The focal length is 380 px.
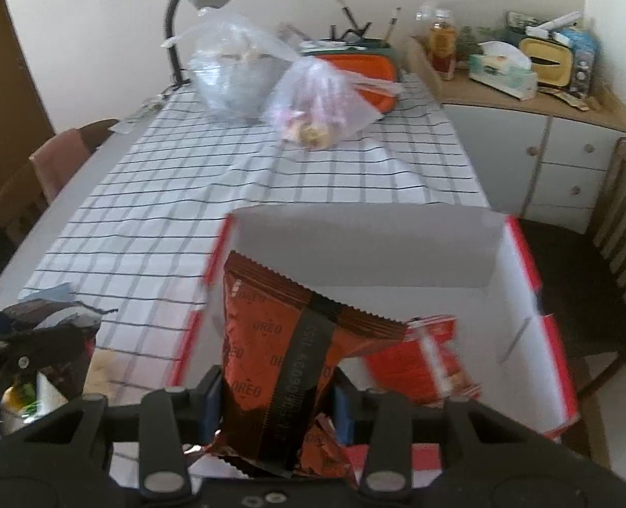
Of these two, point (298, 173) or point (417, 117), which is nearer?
point (298, 173)

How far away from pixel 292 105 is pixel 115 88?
0.79m

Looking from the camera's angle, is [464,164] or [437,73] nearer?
[464,164]

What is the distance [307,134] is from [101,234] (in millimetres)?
381

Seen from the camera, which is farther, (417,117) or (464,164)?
(417,117)

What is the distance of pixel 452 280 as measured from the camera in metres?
0.40

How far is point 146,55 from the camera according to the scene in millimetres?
969

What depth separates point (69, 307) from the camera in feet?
0.51

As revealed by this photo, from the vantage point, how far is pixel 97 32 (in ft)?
2.93

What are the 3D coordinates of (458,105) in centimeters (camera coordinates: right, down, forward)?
(32.5, -33.2, 74.6)

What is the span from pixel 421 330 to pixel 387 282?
85 millimetres

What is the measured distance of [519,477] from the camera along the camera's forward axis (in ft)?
0.17

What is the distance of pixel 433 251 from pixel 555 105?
28.89 inches

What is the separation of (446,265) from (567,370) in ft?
0.61

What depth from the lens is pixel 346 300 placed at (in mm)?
403

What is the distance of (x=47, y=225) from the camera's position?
572 mm

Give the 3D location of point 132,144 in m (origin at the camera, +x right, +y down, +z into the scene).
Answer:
(-0.399, -0.257, 0.758)

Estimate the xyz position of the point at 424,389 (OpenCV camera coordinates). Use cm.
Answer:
(9.4, 10.9, 28.7)

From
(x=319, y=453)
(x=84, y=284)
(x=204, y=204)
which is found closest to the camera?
(x=319, y=453)

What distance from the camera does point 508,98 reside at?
2.505ft

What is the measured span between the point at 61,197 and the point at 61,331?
65.0cm

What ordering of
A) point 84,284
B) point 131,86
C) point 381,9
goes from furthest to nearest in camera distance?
point 131,86
point 381,9
point 84,284

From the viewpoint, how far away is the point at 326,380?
0.388 ft
